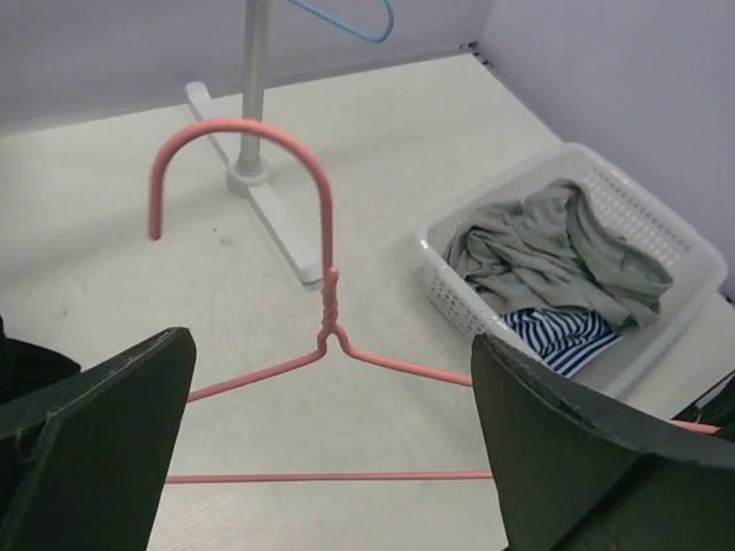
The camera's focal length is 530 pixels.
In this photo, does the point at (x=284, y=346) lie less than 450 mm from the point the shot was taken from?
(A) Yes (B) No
(B)
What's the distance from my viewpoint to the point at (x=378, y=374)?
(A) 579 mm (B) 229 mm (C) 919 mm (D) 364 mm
(A)
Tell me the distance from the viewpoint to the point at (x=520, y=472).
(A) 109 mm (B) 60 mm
(A)
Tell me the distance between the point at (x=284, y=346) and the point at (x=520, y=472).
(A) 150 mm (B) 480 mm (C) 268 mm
(B)
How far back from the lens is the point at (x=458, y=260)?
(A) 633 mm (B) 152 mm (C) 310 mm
(A)
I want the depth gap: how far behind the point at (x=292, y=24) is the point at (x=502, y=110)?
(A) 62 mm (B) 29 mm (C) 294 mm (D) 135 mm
(D)
